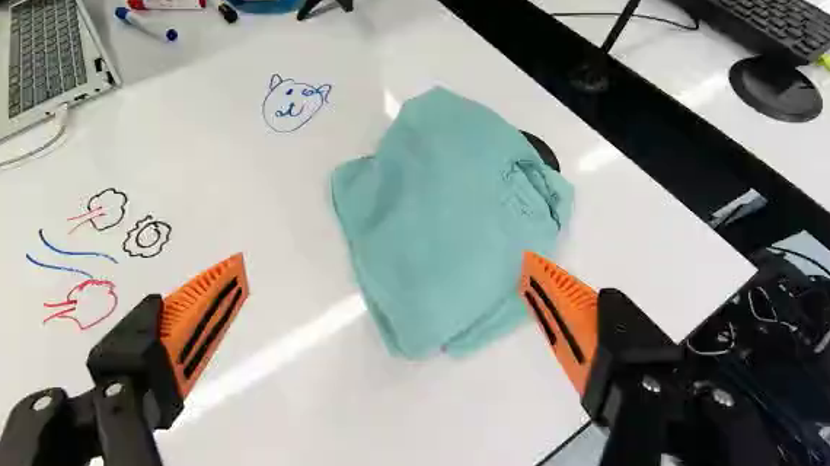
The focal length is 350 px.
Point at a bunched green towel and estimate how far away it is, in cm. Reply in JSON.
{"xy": [449, 222], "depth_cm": 28.3}
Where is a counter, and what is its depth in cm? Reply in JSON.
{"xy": [296, 433], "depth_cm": 25.0}
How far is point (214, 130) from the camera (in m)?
0.396
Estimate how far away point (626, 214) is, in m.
0.309
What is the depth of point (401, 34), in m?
0.448
